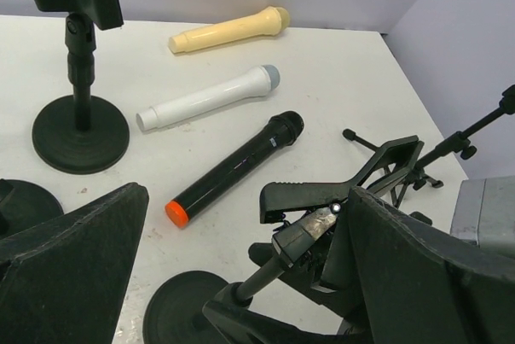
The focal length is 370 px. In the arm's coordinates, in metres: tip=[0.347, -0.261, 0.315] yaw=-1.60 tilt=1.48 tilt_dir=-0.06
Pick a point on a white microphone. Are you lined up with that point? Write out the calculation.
White microphone: pixel (252, 85)
Spot straight below the gripper: (145, 314)
Gap right in the image: about 0.099 m
Gap up in the image: about 0.326 m
Image right, in the arm's axes = (cos(yaw), sin(yaw)) = (cos(-1.60), sin(-1.60)) = (-0.029, -1.000)
Image up, in the arm's axes = (-sin(yaw), cos(yaw)) = (1.000, -0.029)
Move = gap right * image right + gap up * image up = 0.099 * (-0.029, -1.000) + 0.326 * (1.000, -0.029) = (0.323, -0.108) m
Goal = tip + move = (0.347, -0.261) + (0.323, -0.108) = (0.670, -0.369) m
Length of the move = sqrt(0.323^2 + (-0.108)^2) = 0.341 m
Lined up (within 0.02 m)? 0.341 >= 0.02, so no
